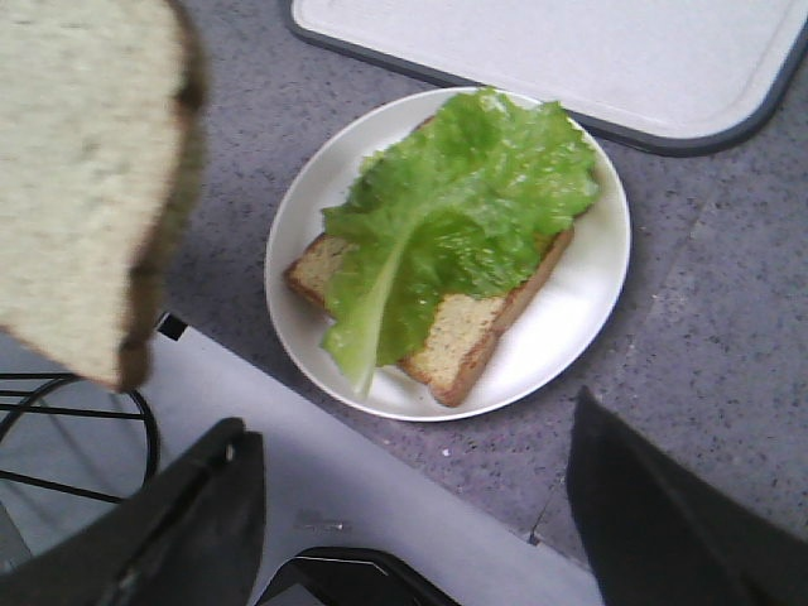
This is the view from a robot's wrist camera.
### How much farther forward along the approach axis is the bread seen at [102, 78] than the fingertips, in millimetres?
108 mm in the pointing direction.

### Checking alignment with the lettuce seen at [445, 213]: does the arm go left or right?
Confirmed: right.

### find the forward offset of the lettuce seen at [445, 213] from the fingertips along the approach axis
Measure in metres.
Close to 0.179 m.

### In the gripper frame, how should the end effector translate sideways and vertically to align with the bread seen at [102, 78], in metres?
Move 0.097 m left and 0.063 m up.

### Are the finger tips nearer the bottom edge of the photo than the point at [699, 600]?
No.

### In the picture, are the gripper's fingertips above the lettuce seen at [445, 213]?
No.

